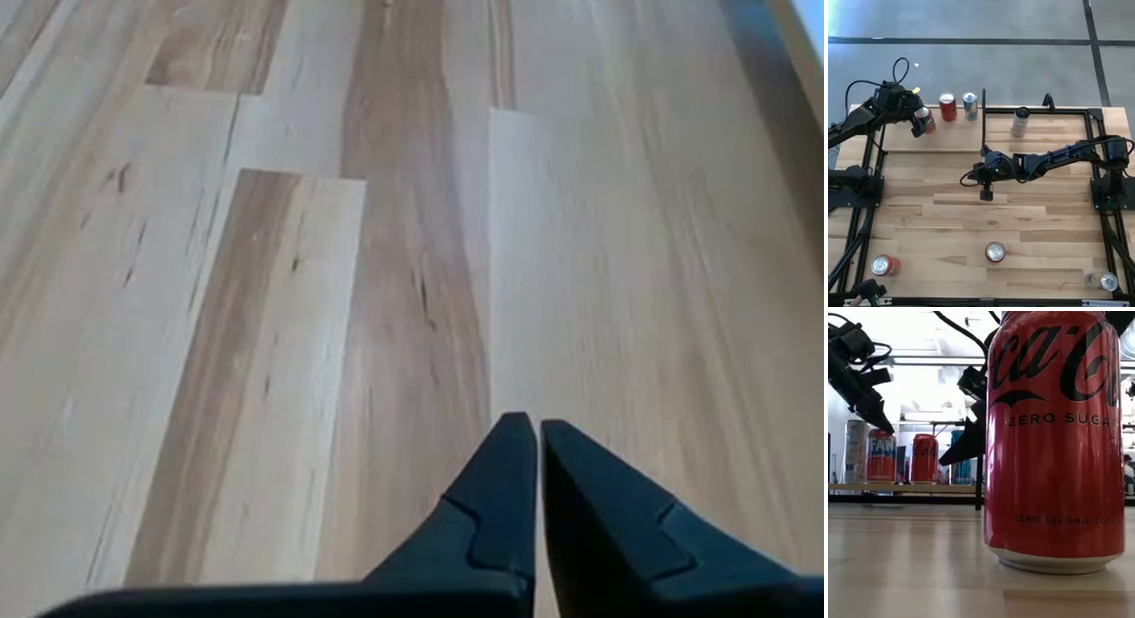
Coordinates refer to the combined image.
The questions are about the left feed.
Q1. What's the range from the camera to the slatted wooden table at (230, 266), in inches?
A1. 8.7 inches

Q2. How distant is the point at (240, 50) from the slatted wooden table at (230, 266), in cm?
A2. 11.3 centimetres

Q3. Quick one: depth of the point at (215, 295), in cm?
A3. 21.3 centimetres

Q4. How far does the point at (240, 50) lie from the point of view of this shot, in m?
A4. 0.284 metres

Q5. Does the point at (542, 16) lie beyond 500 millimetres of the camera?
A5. No

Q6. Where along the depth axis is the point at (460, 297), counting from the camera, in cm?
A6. 21.7 centimetres

